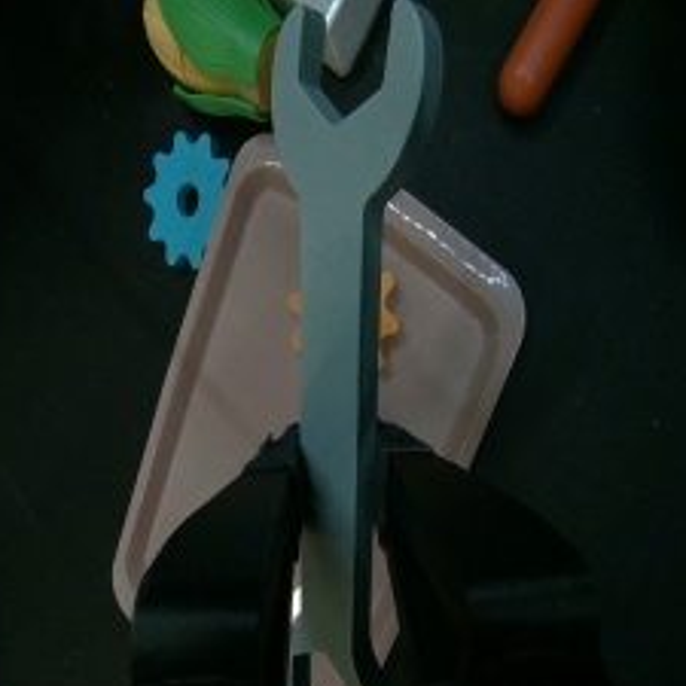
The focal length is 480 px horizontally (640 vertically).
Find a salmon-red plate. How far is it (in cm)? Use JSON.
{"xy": [239, 410], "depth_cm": 24.1}
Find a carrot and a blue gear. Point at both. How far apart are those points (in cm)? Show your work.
Carrot: pixel (550, 44), depth ≈ 18.1 cm
Blue gear: pixel (190, 190), depth ≈ 24.7 cm
Offset across the image ≈ 15.5 cm
Depth offset = 24.7 − 18.1 = 6.6 cm
Distance = √(offset across the image² + depth offset²) = √(15.5² + 6.6²) = 16.8 cm
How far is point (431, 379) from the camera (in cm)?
21.1
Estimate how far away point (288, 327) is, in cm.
23.1
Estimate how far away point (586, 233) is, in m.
0.190
